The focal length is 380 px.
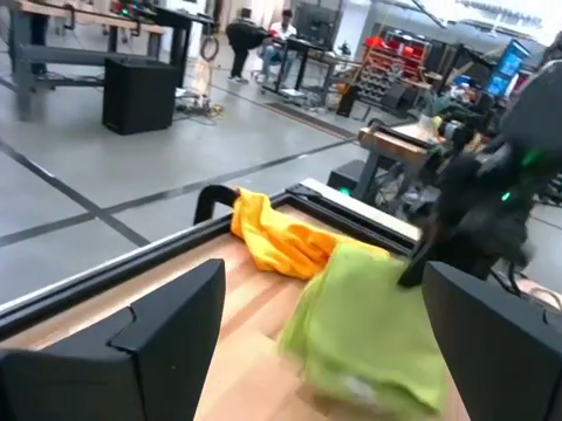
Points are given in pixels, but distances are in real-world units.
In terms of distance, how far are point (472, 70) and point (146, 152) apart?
98.01 inches

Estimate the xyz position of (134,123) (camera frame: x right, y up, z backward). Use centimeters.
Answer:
(-118.4, 70.5, -311.6)

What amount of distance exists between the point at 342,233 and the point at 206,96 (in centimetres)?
381.8

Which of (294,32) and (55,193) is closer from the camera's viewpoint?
(55,193)

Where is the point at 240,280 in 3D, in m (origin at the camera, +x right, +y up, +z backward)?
(-0.054, -0.093, -0.511)

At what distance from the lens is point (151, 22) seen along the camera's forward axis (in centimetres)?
337.5

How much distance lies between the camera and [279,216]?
619mm

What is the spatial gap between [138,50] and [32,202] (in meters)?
2.240

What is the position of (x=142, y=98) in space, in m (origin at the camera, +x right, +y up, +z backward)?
(-1.105, 0.893, -3.077)

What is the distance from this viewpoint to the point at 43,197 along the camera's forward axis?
6.777 feet

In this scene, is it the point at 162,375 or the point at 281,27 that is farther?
the point at 281,27

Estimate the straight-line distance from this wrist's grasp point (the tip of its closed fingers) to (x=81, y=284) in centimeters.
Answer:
38.8

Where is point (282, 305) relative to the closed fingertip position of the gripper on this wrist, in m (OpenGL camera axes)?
(-0.012, -0.102, -0.376)

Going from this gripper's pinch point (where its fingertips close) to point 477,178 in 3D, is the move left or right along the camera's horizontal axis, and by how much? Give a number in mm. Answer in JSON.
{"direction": "right", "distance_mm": 154}

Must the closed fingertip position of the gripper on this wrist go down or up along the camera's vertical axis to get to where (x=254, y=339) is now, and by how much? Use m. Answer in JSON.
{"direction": "down", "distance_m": 0.125}

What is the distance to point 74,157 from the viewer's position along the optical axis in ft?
8.368

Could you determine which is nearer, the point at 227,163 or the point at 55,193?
the point at 55,193

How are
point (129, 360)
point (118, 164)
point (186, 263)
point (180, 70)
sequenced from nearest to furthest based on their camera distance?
point (129, 360) < point (186, 263) < point (118, 164) < point (180, 70)

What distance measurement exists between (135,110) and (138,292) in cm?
294.0

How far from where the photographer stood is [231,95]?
522.9 centimetres

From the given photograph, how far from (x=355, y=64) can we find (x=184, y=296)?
5343 millimetres

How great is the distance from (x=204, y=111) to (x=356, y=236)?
3.701 metres

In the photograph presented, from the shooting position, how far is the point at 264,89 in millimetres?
5504

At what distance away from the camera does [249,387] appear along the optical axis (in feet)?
1.210

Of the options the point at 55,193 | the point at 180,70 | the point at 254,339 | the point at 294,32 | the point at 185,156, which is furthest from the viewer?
the point at 294,32

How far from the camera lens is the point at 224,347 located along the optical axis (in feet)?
1.325

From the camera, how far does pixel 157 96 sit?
10.498 feet
